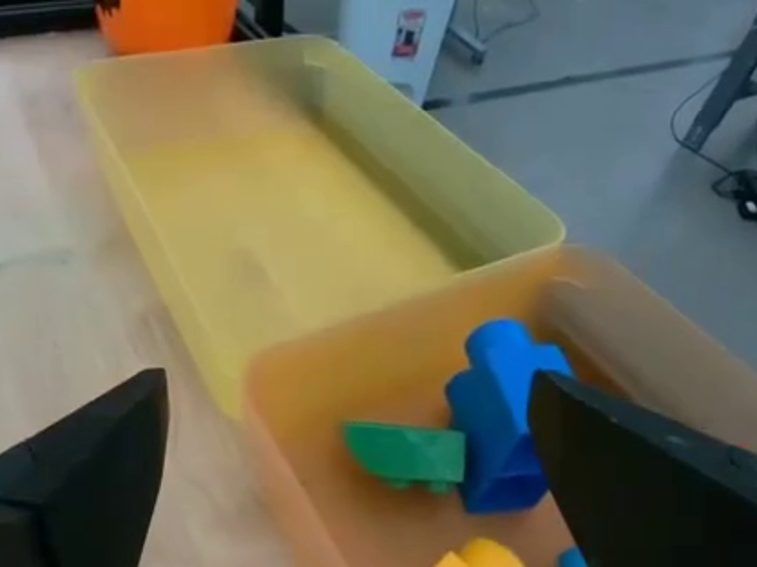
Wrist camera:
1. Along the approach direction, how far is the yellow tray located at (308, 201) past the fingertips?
0.292 meters
